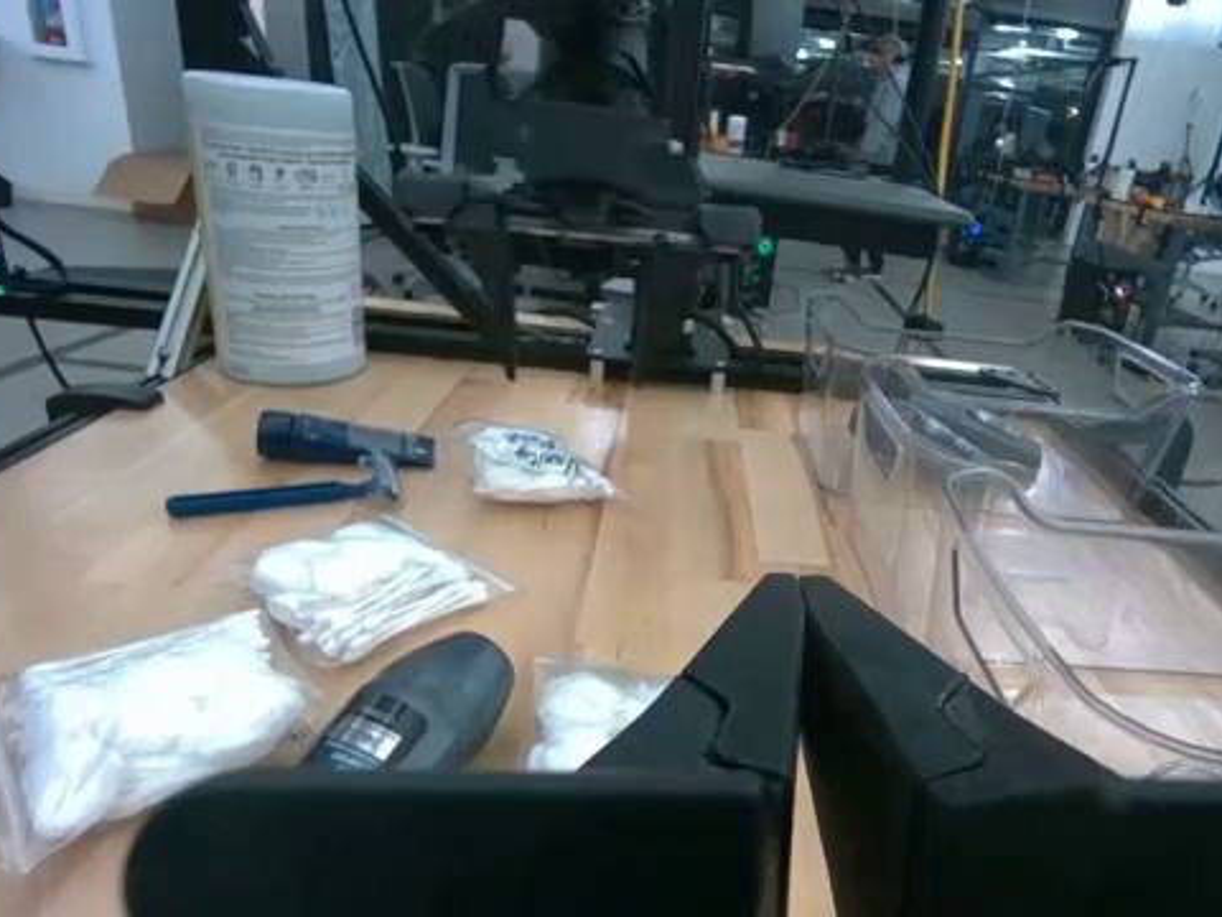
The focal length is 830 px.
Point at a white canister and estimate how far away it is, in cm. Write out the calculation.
Pixel: (271, 126)
Endpoints: (268, 81), (282, 384)
Size in the image = sqrt((282 - 268)^2 + (384 - 81)^2) = 303 px
Actual size ≈ 21.0 cm
Depth = focal length * actual size / size in the image = 830 * 21.0 / 303 = 57.5 cm
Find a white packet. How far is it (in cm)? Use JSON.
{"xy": [350, 587], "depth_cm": 36.2}
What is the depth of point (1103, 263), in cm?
503.0
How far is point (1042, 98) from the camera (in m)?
5.296
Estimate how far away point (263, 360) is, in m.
0.609
